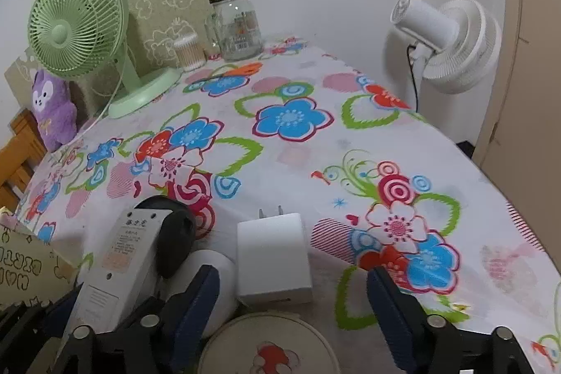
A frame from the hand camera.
Prompt: Suppose the white fan leans over sideways onto the white plug-in charger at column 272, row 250. Which side of the white fan should be propped, right or left, camera's view?
A: left
B: right
Response: A

Prompt: If the camera image were flipped horizontally, on which side of the white plug-in charger would the white fan appear, left or right?
A: right
B: left
Response: B

Prompt: Does the white fan miss out on being the less distant of it and the white plug-in charger from the lens?
A: yes
B: no
Response: A

